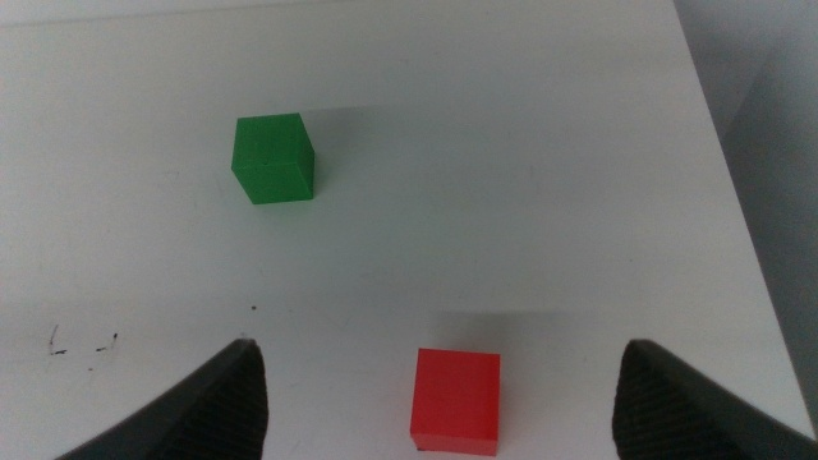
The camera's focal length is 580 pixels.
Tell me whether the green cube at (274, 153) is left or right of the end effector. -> Left.
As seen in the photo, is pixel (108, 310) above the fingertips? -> Yes.
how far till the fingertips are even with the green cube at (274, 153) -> 32.6 cm.
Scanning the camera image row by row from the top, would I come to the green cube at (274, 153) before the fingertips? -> Yes.
